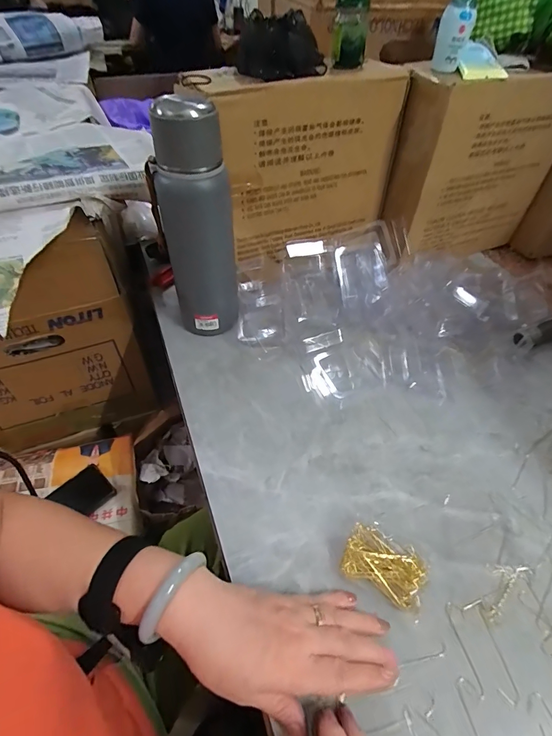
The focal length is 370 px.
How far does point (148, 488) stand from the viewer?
0.722m

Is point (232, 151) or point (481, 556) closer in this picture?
point (481, 556)

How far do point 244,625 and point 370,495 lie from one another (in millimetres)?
179

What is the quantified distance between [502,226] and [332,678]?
0.743 m

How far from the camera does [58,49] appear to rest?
111.7 centimetres

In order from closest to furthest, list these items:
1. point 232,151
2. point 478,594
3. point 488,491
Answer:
point 478,594
point 488,491
point 232,151

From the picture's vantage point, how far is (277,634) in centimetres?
26.9

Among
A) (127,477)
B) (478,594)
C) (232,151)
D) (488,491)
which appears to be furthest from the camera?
(127,477)

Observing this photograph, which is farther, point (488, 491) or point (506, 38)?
point (506, 38)

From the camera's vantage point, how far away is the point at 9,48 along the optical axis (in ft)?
3.414

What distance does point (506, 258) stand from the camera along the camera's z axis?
736 millimetres

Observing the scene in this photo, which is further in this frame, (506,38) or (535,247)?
(535,247)

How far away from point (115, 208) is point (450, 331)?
0.503m

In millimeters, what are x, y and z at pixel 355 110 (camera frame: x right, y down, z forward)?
(105, -337, 490)

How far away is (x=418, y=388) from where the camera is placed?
18.76 inches

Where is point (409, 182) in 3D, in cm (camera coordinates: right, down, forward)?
(20.1, -27.9, 56.3)

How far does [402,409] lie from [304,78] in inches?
16.41

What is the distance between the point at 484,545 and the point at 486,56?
1.973 ft

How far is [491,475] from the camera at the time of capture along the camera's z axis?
16.02 inches

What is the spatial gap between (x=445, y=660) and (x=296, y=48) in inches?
25.13

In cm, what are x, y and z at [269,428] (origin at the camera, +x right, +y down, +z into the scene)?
(-0.7, 7.1, 44.3)

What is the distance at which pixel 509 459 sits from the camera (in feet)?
1.386

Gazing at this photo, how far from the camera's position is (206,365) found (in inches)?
19.91
